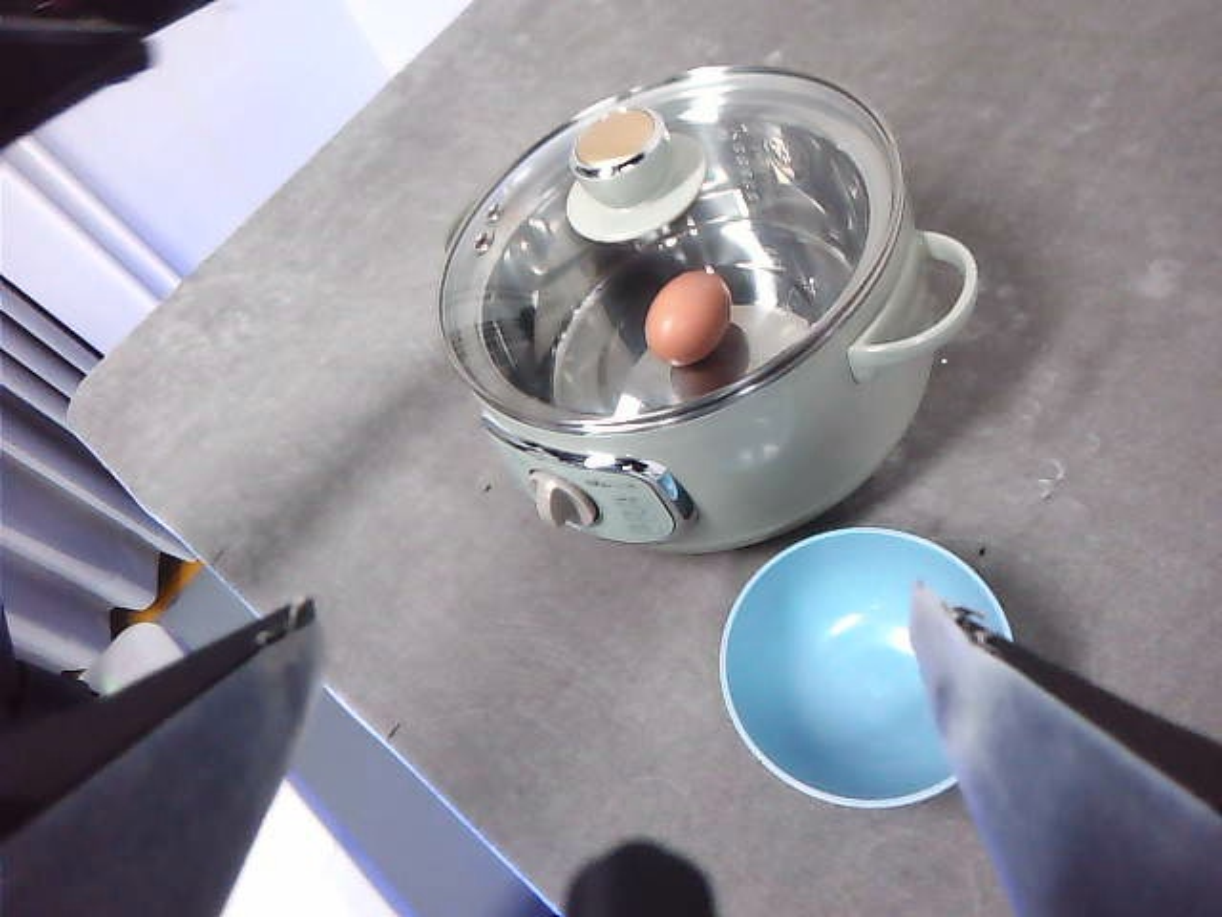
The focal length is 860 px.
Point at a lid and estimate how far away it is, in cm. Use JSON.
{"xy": [726, 209], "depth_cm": 50.8}
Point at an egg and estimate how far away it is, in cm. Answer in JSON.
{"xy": [688, 319], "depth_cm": 46.2}
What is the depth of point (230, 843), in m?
0.104
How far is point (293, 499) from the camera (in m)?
0.623
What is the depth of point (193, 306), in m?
0.817
